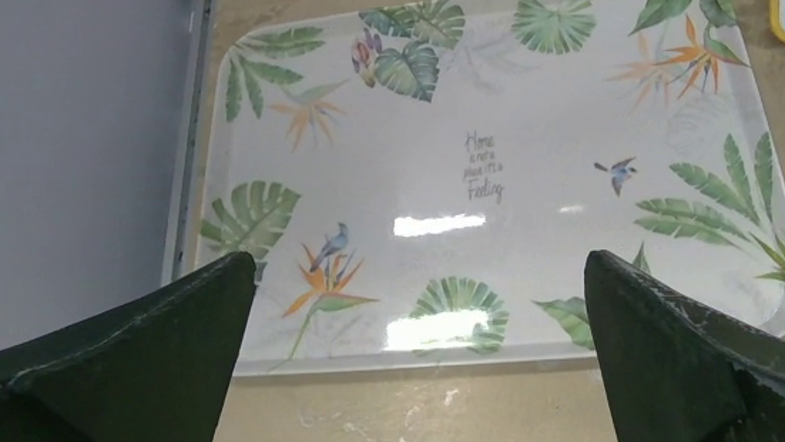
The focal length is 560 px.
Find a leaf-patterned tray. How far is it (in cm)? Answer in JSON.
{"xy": [423, 164], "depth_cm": 45.0}
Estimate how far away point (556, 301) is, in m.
0.40
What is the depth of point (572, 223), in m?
0.41
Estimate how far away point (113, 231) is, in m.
0.45
